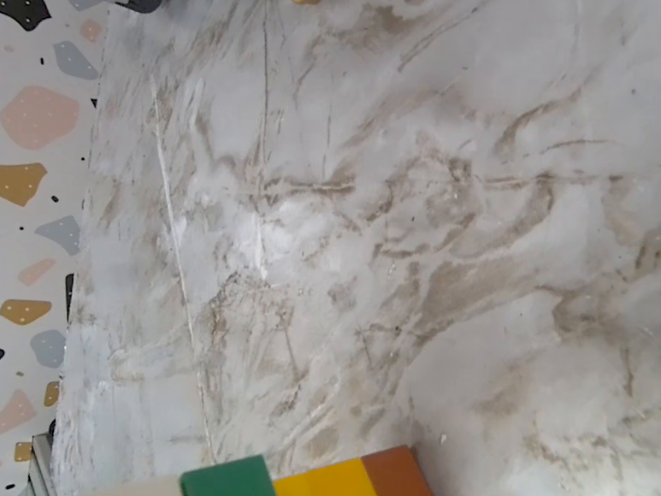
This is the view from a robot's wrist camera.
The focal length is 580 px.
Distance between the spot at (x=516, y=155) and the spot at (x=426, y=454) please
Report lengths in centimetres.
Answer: 9.6 cm.
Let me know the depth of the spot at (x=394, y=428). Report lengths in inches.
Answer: 8.0 in.
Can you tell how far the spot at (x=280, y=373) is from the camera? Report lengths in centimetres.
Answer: 27.6 cm.
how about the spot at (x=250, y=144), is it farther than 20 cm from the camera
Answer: Yes.
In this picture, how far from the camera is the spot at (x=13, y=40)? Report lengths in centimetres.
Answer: 64.0 cm.
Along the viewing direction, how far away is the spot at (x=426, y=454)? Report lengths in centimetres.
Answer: 18.7 cm.
